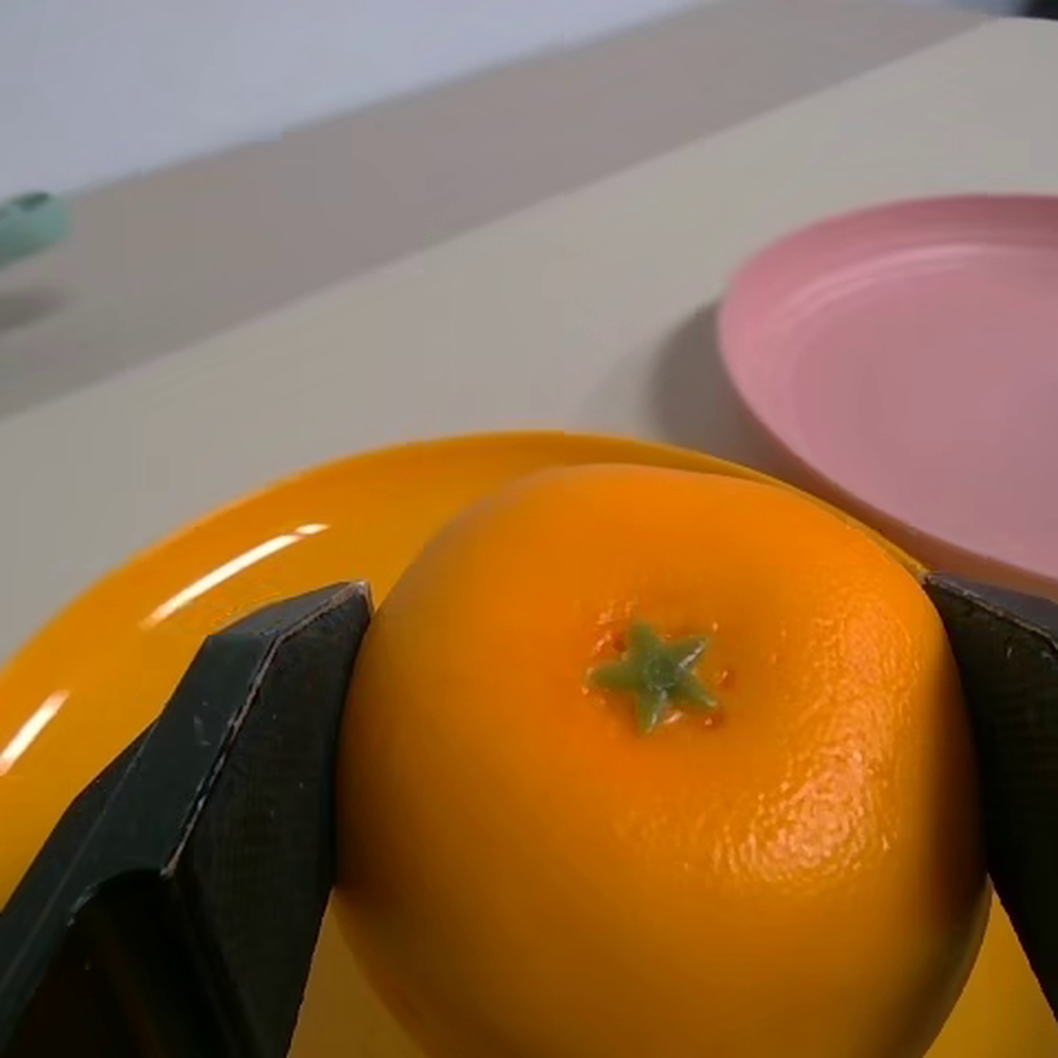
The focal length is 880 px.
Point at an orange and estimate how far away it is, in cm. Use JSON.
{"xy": [660, 772], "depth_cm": 7.4}
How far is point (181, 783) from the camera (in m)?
0.062
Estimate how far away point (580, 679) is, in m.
0.080
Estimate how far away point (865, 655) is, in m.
0.081
